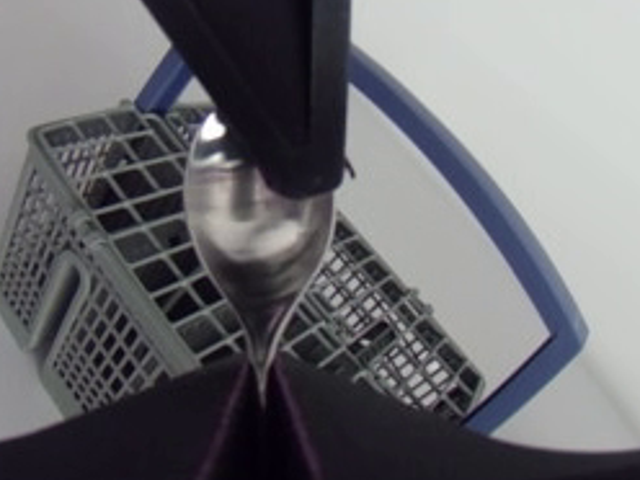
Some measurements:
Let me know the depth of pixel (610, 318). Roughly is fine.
About 66 centimetres from the camera.
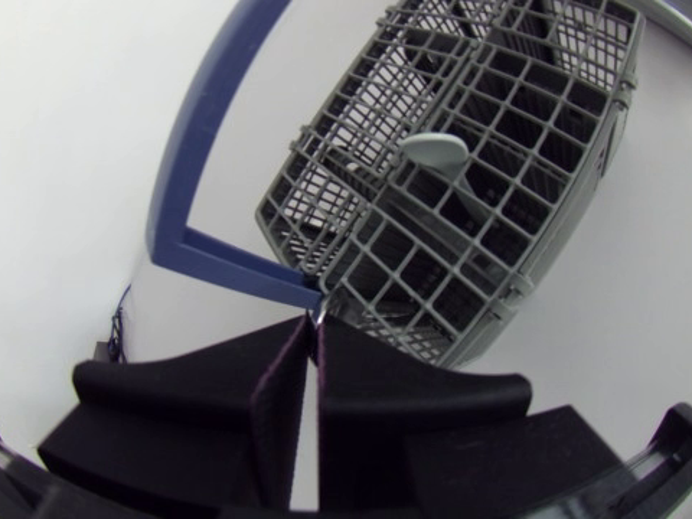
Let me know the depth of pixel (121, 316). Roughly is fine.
About 69 centimetres from the camera.
